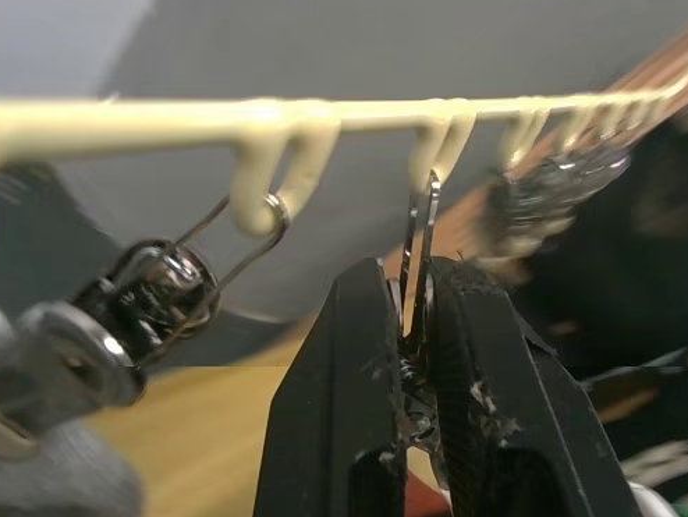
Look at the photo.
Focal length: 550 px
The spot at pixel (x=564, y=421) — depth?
63 mm from the camera.
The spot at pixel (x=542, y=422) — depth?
61 mm from the camera.
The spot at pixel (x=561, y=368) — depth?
70 mm from the camera.
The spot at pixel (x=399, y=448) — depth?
61 mm from the camera.
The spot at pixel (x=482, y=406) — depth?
63 mm from the camera.
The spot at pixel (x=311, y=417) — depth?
65 mm from the camera.
